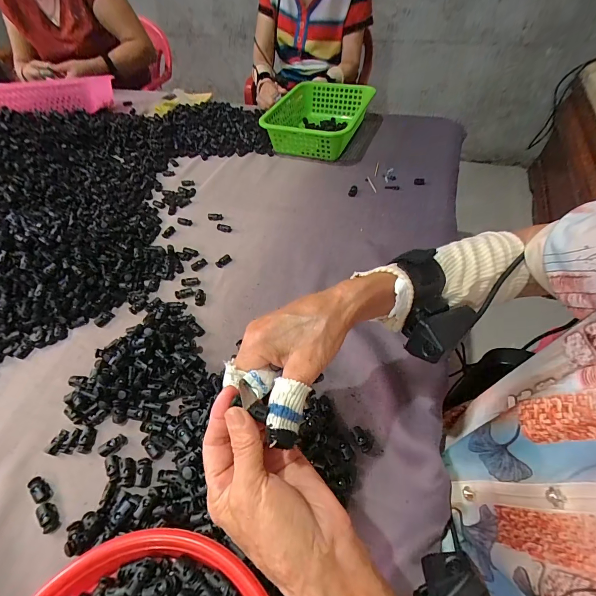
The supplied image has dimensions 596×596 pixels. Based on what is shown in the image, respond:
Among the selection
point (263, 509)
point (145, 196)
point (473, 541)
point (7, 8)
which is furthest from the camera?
point (7, 8)

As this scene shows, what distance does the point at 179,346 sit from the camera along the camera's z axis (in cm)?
43.1

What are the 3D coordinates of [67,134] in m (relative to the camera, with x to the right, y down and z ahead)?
(-0.583, -0.413, 0.808)

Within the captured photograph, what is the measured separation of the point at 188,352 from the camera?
0.429 meters

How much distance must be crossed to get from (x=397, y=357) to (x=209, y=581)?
0.307m

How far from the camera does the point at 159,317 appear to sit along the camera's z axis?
18.40 inches

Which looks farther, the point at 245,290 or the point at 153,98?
the point at 153,98

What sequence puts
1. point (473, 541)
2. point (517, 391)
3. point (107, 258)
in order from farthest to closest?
point (107, 258), point (517, 391), point (473, 541)

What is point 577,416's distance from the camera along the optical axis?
21.3 centimetres

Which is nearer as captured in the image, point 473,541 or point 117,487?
point 473,541

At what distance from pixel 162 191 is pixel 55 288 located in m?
0.322

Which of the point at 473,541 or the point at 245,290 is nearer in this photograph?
the point at 473,541

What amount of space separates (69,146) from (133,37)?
2.180 ft

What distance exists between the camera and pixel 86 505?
333 mm

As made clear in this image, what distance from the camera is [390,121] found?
0.870 meters

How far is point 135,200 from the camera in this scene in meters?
0.677

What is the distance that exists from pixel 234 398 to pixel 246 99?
134.9cm

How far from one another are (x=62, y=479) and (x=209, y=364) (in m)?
0.195

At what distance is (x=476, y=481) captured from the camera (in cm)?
30.0

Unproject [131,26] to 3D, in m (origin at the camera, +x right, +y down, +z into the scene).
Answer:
(-0.578, -0.941, 1.105)

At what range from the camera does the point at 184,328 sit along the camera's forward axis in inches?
17.99

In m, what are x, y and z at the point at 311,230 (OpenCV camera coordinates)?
(0.025, -0.126, 0.594)

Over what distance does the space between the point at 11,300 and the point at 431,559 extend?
0.605m
